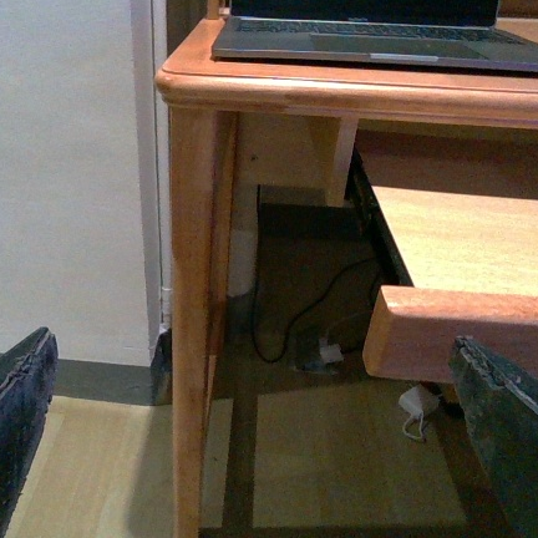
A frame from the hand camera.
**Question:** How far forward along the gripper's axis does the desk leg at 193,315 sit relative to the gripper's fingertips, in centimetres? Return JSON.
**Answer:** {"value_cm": 31.7}

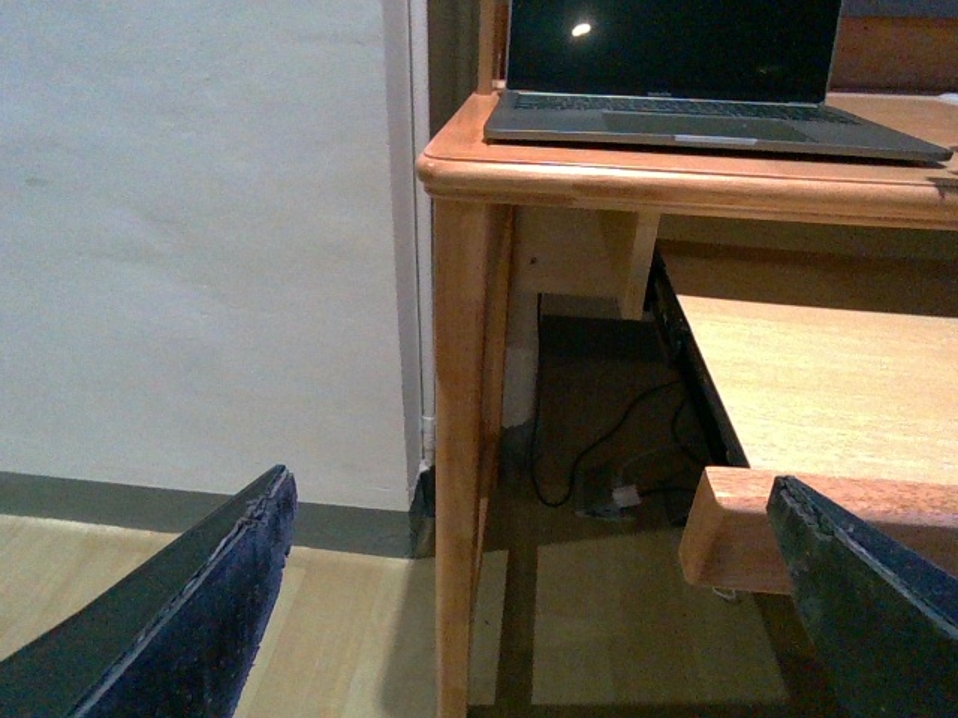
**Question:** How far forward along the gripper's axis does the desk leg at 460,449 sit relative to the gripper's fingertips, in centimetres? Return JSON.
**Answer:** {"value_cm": 31.6}

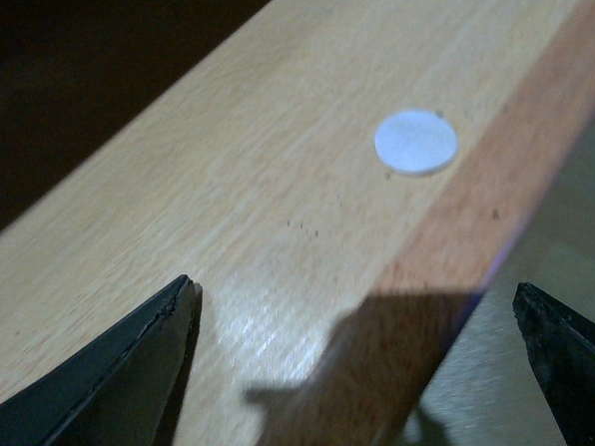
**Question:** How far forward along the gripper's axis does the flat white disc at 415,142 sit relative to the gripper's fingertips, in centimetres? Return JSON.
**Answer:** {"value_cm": 4.0}

